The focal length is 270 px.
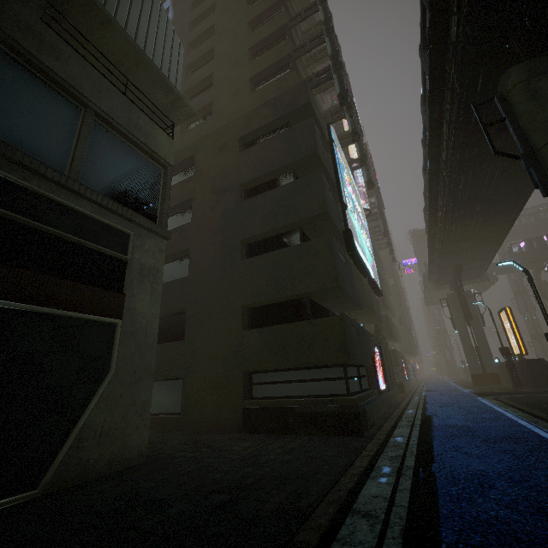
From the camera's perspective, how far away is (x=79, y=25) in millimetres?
8148

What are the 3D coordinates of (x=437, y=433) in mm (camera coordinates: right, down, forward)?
(4619, 4499, 7719)

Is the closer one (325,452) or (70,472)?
(70,472)

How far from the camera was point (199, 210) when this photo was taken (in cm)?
1407

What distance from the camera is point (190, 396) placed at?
10.9m

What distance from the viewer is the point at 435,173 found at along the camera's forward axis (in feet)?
50.0

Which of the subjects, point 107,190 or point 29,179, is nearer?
point 29,179

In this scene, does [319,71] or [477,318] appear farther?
[477,318]

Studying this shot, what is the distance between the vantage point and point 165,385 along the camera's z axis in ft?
41.0

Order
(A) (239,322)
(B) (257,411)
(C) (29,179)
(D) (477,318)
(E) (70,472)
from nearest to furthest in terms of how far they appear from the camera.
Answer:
(E) (70,472), (C) (29,179), (B) (257,411), (A) (239,322), (D) (477,318)

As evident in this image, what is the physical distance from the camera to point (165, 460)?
21.6 ft

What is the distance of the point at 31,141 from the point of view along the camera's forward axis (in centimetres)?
612

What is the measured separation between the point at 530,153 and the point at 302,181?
700 cm

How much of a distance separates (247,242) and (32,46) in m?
8.44

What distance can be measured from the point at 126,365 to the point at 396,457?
646cm

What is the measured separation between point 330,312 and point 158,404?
8.78 metres

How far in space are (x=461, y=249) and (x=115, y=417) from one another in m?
26.5

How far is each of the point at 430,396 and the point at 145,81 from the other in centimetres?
2319

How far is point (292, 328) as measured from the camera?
9727 mm

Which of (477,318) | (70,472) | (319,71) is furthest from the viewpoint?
(477,318)

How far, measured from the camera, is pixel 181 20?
1008 inches

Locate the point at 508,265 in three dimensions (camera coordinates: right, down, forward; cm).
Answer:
(3961, -152, 4634)

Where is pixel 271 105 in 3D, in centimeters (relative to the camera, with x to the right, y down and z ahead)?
(-15, -850, 1384)
